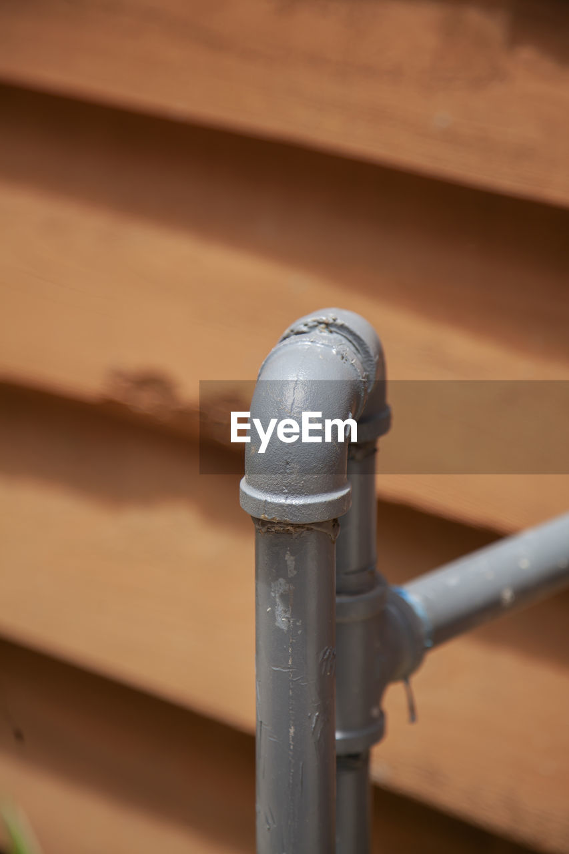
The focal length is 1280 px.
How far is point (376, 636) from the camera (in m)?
0.447
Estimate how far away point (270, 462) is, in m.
0.376
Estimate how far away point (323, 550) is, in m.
0.382
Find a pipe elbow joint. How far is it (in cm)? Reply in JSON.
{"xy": [324, 390], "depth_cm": 37.9}
